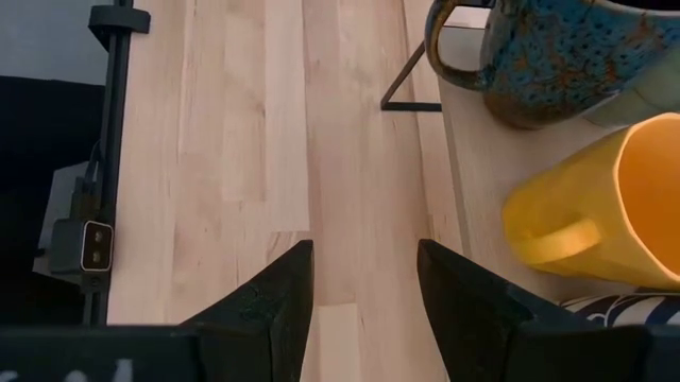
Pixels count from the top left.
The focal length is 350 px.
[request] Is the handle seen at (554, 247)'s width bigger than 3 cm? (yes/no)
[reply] no
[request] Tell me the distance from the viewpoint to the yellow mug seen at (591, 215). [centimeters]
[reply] 17.2
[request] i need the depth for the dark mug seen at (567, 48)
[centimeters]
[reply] 18.4
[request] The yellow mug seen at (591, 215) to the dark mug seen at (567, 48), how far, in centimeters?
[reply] 9.0
